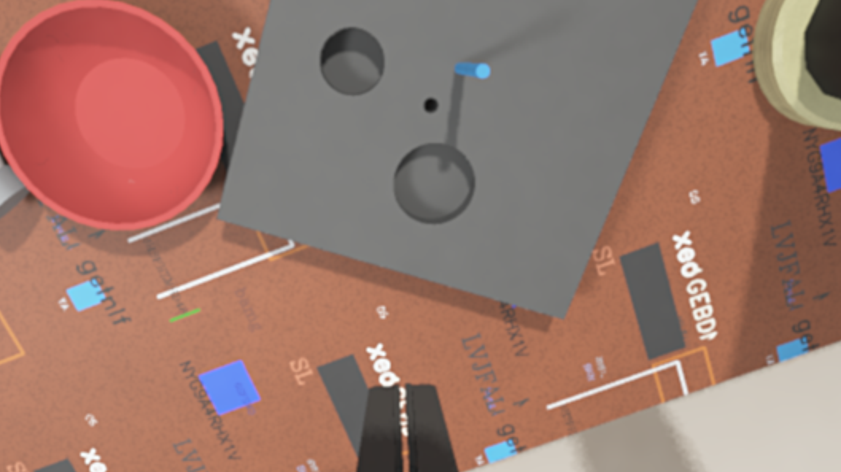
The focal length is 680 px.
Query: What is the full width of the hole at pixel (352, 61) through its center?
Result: About 3.0 cm.
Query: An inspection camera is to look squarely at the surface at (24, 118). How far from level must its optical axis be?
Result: About 28°.
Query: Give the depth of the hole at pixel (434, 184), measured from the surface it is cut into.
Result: About 1.3 cm.
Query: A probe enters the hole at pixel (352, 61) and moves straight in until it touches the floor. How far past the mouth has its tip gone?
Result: About 1.7 cm.
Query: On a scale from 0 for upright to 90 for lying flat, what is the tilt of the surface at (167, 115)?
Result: About 90°.
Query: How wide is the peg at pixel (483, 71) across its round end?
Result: About 0.5 cm.
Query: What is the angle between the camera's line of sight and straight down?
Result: About 15°.
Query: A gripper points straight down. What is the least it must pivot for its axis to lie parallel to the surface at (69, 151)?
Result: About 47°.
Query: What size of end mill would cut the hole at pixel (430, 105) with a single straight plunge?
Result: About 0.7 cm.
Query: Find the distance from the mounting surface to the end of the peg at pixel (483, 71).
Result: About 6.1 cm.
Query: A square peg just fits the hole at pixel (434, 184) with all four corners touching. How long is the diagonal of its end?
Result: About 4.0 cm.
